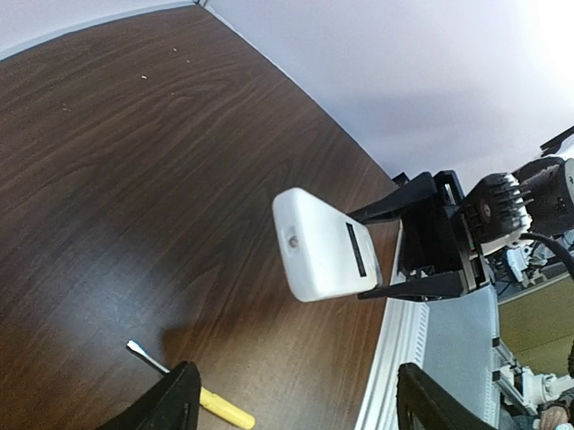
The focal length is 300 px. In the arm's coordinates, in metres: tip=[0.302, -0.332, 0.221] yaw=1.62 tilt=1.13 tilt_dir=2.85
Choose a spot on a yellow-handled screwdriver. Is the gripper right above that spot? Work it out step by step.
Yellow-handled screwdriver: at (210, 400)
Going straight down, the gripper lands at: (165, 384)
Gap right in the image ≈ 0.042 m
Gap up in the image ≈ -0.010 m
Image right, in the arm's axes = (cos(yaw), sin(yaw)) = (cos(1.62), sin(1.62)) = (-0.049, 0.999)
Image up, in the arm's axes = (-sin(yaw), cos(yaw)) = (-0.999, -0.049)
Move = gap right × image right + gap up × image up = 0.042 × (-0.049, 0.999) + (-0.010) × (-0.999, -0.049) = (0.008, 0.042) m
Goal = tip + move = (0.302, -0.332) + (0.008, 0.042) = (0.310, -0.290) m
Distance to move = √(0.008² + 0.042²) = 0.043 m
Lined up (within 0.02 m)? 0.043 ≥ 0.02, so no
